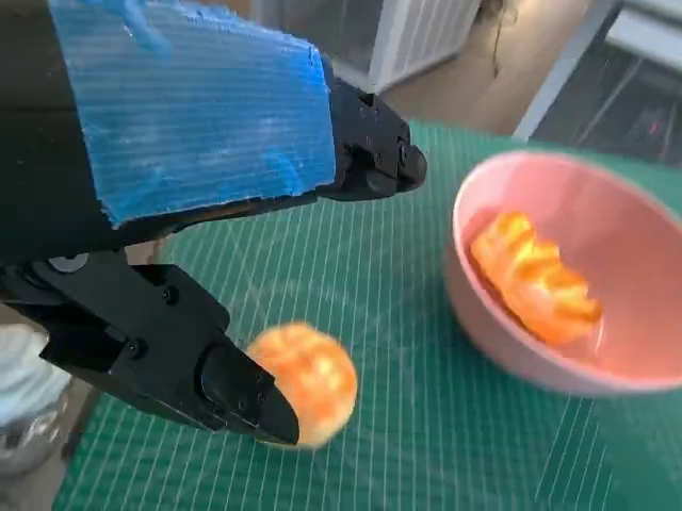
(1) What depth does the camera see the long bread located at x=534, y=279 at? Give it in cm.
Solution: Around 30.0 cm.
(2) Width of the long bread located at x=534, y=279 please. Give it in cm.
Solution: Around 5.5 cm.
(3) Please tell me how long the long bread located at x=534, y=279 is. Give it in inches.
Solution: Around 4.1 in.
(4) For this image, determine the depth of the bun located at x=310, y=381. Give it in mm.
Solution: Around 248 mm.
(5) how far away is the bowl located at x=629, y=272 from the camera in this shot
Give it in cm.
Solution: Around 33.3 cm.
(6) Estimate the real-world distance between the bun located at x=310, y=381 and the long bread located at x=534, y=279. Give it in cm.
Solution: Around 17.6 cm.
